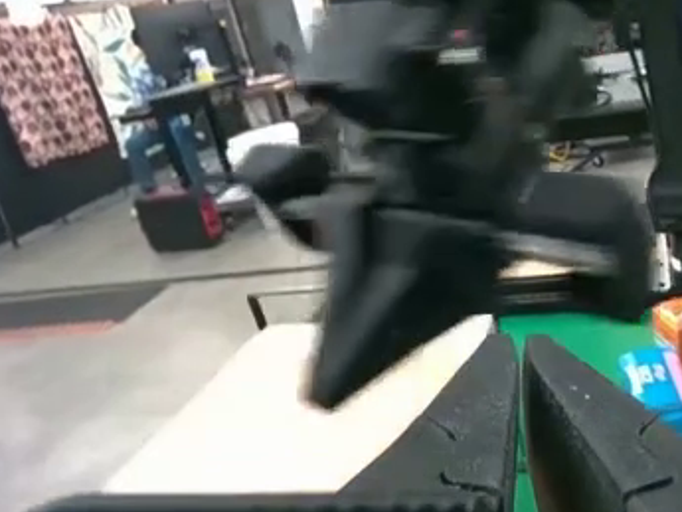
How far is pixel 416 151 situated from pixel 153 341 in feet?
10.460

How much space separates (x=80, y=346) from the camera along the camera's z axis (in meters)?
3.442

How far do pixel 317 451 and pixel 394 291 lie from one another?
0.175m

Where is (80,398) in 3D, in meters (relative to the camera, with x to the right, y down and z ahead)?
(-1.062, 0.593, 2.907)

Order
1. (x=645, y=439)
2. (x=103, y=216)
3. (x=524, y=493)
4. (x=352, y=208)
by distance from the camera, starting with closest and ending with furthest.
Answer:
(x=645, y=439) → (x=352, y=208) → (x=524, y=493) → (x=103, y=216)

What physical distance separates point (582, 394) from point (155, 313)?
12.017 feet

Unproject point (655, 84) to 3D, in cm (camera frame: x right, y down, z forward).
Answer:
(28.8, -15.9, 54.6)

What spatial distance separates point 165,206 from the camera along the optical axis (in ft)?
14.424

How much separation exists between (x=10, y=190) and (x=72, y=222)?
0.600 metres

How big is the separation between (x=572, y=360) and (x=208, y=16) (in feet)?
16.158

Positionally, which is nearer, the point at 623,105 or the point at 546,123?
the point at 546,123

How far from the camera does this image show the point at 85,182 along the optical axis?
19.958 ft

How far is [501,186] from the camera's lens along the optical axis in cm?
24.8

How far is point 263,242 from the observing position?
4258 millimetres

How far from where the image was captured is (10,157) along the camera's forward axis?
18.271ft

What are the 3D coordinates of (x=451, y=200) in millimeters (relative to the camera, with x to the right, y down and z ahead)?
(42, -21, 238)

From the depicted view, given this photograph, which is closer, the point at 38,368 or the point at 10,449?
the point at 10,449

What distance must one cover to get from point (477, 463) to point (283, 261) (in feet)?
12.285

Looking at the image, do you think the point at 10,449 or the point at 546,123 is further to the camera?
the point at 10,449

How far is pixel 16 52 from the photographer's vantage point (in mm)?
5509

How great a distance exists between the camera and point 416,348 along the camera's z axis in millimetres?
244

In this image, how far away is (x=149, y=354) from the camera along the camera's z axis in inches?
122.36

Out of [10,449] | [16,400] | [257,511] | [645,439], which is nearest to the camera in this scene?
[257,511]
